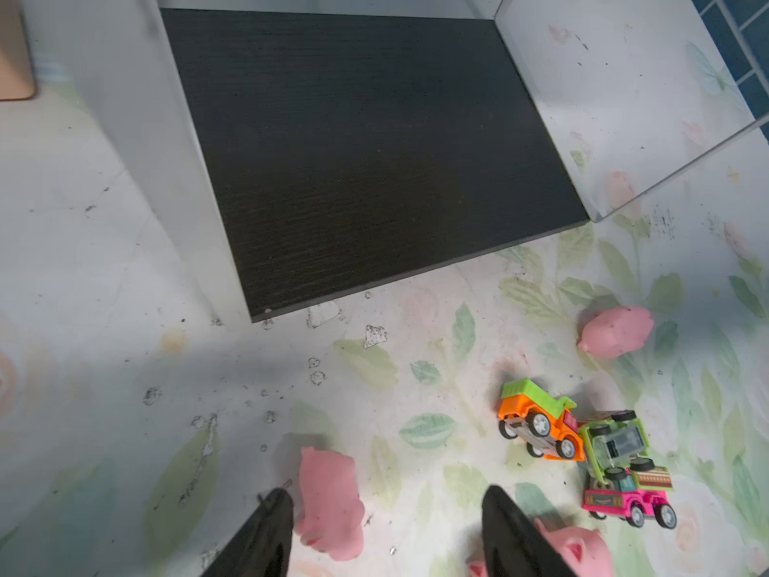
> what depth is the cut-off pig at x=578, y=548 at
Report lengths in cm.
17 centimetres
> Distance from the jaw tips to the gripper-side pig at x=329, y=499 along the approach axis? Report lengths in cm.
3 centimetres
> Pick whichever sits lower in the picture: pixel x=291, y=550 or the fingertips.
pixel x=291, y=550
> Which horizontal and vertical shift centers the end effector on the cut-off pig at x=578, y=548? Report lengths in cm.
10 centimetres to the right, then 10 centimetres down
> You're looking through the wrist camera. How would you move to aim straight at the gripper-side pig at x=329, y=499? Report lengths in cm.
3 centimetres to the left, then 5 centimetres down
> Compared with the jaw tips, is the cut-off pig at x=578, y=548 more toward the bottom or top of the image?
bottom
